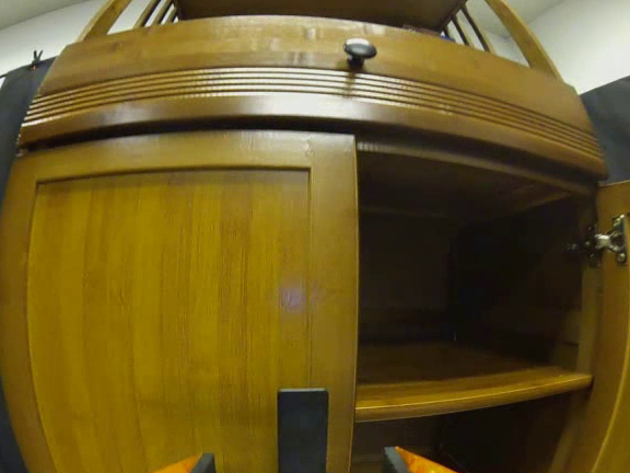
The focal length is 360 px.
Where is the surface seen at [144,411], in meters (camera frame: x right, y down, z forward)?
(-0.121, 0.134, 0.195)

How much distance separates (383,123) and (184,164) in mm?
146

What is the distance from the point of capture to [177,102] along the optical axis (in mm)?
231

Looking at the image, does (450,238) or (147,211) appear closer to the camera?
(147,211)

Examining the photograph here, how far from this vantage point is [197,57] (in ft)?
0.808

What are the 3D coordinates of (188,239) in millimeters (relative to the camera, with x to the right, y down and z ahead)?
(-84, 0, 223)

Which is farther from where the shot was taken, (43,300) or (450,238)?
(450,238)

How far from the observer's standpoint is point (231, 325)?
0.216m

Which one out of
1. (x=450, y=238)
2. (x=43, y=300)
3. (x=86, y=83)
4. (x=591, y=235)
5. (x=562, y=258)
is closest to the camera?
(x=43, y=300)

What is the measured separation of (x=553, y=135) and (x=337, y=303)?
0.925ft

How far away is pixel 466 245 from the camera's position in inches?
22.41

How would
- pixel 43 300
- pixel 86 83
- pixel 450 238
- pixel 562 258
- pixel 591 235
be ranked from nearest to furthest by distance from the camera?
1. pixel 43 300
2. pixel 86 83
3. pixel 591 235
4. pixel 562 258
5. pixel 450 238

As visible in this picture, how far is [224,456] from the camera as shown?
0.640ft

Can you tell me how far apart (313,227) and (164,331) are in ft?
0.418

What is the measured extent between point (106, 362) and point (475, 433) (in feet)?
1.792

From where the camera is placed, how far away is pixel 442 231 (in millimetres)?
627

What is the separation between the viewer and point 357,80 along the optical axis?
0.254 m

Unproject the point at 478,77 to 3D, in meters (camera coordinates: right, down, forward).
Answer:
(0.153, -0.180, 0.276)

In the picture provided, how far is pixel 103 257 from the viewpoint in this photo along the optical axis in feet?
0.694

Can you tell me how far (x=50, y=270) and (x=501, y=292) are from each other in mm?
536

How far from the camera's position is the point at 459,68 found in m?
0.275

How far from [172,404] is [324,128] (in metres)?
0.248

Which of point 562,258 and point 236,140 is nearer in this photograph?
point 236,140
